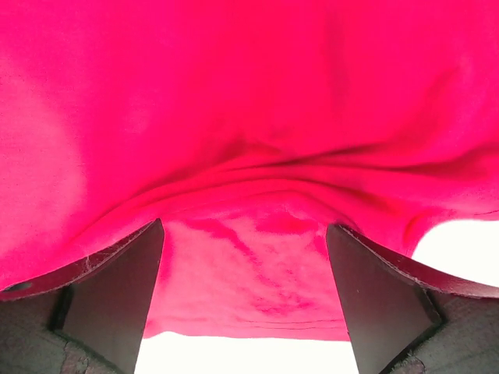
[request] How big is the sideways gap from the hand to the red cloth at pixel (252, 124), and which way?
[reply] 0.4 cm to the right to line up with the red cloth at pixel (252, 124).
